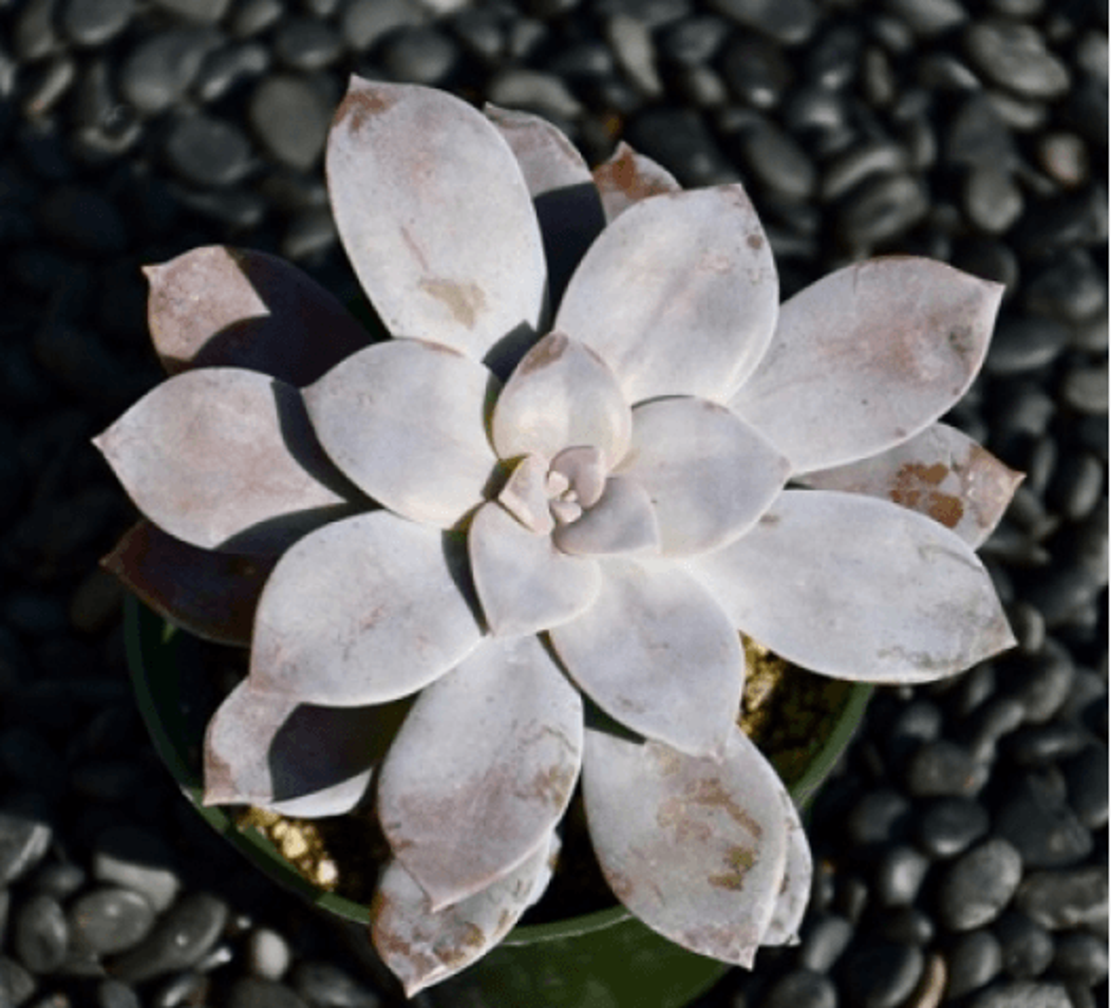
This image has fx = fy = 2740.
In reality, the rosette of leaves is 12cm wide.
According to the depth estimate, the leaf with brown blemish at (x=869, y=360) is 38cm from the camera.
